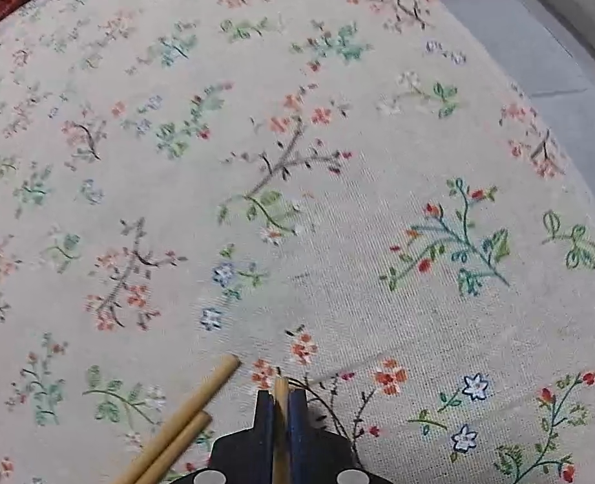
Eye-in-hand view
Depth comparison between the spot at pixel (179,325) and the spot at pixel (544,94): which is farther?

the spot at pixel (544,94)

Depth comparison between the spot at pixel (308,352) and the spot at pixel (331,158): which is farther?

the spot at pixel (331,158)

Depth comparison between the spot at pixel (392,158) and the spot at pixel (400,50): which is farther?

the spot at pixel (400,50)

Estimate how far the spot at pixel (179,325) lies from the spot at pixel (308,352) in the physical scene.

5.4 cm

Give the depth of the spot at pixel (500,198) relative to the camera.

13.9 cm

